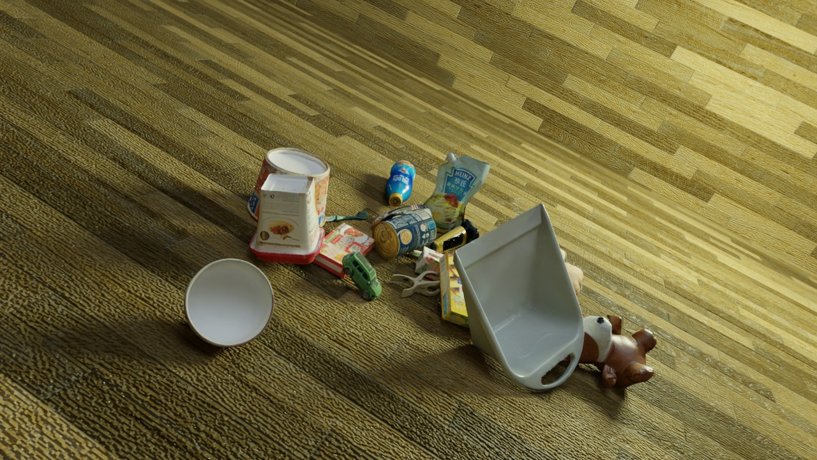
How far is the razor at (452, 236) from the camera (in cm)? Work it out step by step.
Edges: (432, 249), (471, 221)
Physical span parallel to the image plane ≈ 10.6 cm
Span in pixels = √((471 − 432)² + (249 − 221)²) = 48 px
Focal length ≈ 590 px
Depth = focal length × physical span / span in pixels = 590 × 10.6 / 48 = 130.3 cm
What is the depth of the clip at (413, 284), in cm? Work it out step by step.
Edges: (392, 282), (439, 279)
Physical span parallel to the image plane ≈ 8.6 cm
Span in pixels = √((439 − 392)² + (282 − 279)²) = 47 px
Depth = focal length × physical span / span in pixels = 590 × 8.6 / 47 = 108.0 cm
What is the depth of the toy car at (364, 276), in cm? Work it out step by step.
Edges: (346, 255), (377, 297)
Physical span parallel to the image plane ≈ 9.1 cm
Span in pixels = √((377 − 346)² + (297 − 255)²) = 52 px
Depth = focal length × physical span / span in pixels = 590 × 9.1 / 52 = 103.2 cm
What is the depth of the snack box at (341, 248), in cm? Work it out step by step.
Edges: (356, 228), (331, 272)
Physical span parallel to the image plane ≈ 9.4 cm
Span in pixels = √((356 − 331)² + (272 − 228)²) = 51 px
Depth = focal length × physical span / span in pixels = 590 × 9.4 / 51 = 108.7 cm
